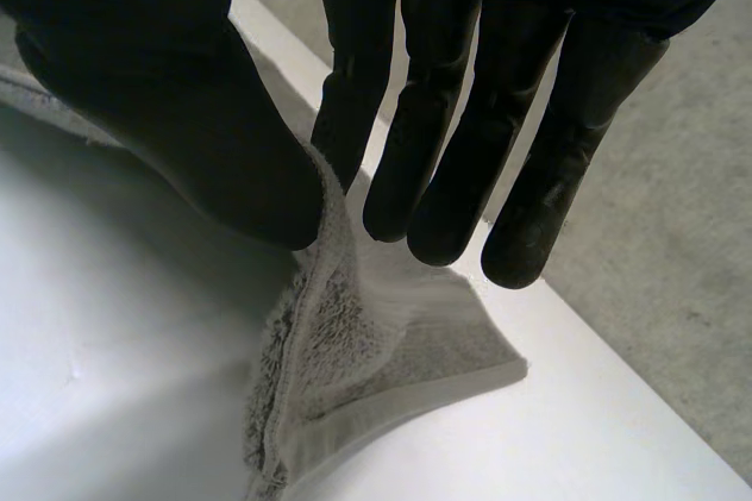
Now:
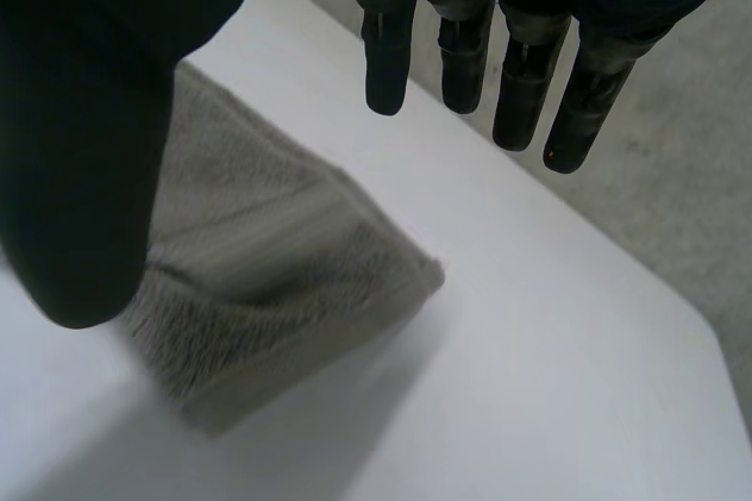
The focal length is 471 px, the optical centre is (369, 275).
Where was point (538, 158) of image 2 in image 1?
[596, 311]
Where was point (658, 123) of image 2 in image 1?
[721, 300]
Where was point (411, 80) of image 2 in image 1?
[483, 221]
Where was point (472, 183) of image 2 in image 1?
[538, 337]
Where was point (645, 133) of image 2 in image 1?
[707, 307]
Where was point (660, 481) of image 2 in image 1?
out of view
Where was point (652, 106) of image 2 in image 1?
[715, 284]
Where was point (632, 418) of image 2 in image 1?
out of view
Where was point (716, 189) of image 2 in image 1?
out of view
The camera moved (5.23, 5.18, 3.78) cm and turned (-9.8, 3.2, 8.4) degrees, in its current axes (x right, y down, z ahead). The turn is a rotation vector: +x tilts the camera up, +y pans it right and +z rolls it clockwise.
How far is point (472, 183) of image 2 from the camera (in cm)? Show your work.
In image 1: (538, 337)
Lens distortion: small
Corrected for the turn = (538, 337) rotated by (9.8, -3.2, -8.4) degrees = (510, 233)
Disparity in y = 233 - 183 = 50 px
Pixels from centre = 233 - 275 = -42 px
Depth = (focal length × move down - pixels from centre × move ahead) / disparity = (471 × 5.18 - (-42) × 3.78) / 50 = (2439.78 - (-158.76)) / 50 = 2598.54 / 50 = 52.0 cm
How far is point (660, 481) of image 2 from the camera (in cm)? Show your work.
In image 1: out of view, so can't triangulate
Depth by eye ≈ 33.3 cm
